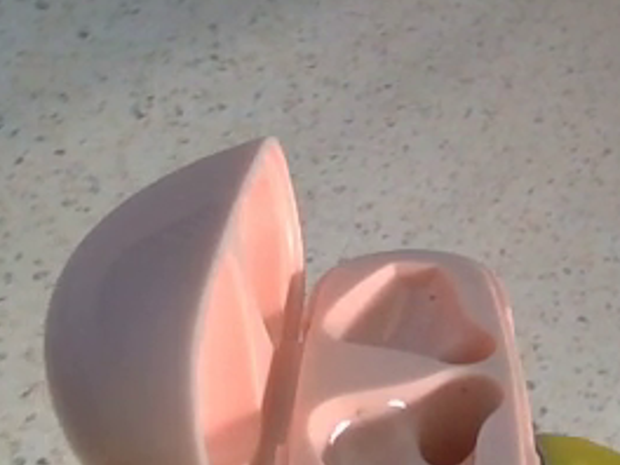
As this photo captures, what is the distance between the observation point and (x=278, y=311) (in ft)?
0.282

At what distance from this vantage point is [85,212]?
0.293 metres

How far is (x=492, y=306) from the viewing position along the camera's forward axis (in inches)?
3.55

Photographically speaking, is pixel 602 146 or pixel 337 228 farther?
pixel 602 146

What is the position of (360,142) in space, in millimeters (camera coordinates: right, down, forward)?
(21, -37, 371)

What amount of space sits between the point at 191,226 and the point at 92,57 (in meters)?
0.271

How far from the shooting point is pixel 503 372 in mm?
80

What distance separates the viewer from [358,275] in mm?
96

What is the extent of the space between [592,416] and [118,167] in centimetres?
19.9

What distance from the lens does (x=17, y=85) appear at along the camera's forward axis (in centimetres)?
30.6

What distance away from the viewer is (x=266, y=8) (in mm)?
389

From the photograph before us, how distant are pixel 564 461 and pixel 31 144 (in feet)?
0.817

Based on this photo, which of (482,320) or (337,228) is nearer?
(482,320)

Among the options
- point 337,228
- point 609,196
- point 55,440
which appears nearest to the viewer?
point 55,440

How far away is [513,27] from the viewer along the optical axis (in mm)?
480

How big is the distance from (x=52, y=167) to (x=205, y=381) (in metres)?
0.247

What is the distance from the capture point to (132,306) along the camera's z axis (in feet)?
0.218

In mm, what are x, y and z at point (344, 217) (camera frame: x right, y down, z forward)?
(13, -6, 344)

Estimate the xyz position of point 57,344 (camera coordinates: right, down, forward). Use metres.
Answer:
(-0.018, 0.008, 0.070)

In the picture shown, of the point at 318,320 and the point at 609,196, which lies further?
the point at 609,196

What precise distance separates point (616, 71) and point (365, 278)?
1.508 feet

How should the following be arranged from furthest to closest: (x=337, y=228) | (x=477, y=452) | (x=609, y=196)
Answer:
(x=609, y=196)
(x=337, y=228)
(x=477, y=452)
